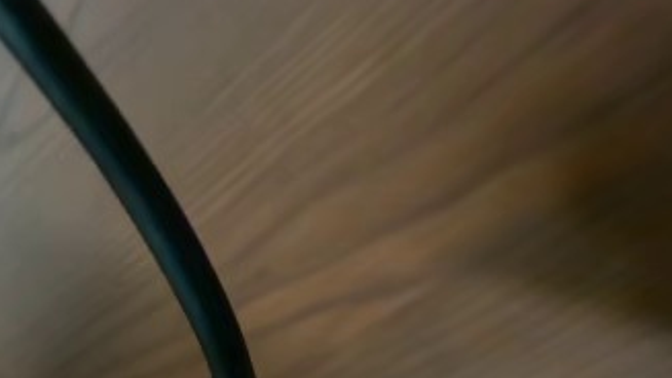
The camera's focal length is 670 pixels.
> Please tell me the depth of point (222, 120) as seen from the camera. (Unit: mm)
293 millimeters
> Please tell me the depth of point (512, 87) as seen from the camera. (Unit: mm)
216 millimeters
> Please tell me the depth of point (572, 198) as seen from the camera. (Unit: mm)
197 millimeters
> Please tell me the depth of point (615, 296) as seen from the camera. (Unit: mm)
184 millimeters
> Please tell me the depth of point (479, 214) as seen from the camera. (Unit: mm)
212 millimeters
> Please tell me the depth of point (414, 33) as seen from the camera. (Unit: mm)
242 millimeters
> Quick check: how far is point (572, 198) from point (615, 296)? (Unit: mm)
30 millimeters
